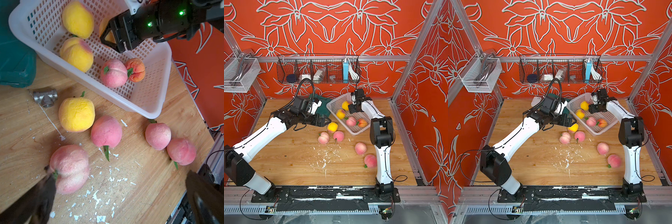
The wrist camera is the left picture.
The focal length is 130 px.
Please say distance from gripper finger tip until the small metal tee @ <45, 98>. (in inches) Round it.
10
